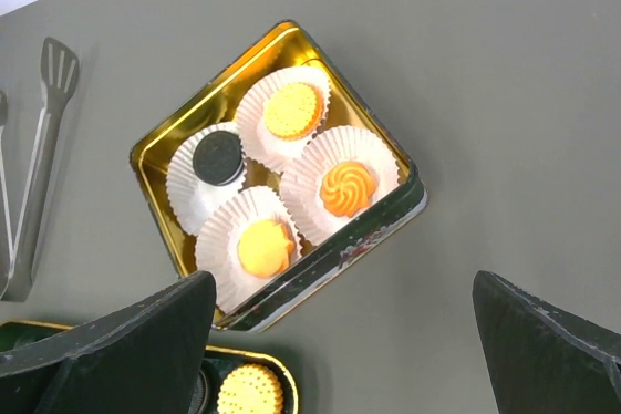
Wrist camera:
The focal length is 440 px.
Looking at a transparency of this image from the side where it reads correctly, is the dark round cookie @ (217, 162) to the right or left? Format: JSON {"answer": "left"}
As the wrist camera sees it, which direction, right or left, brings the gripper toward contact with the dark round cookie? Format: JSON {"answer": "left"}
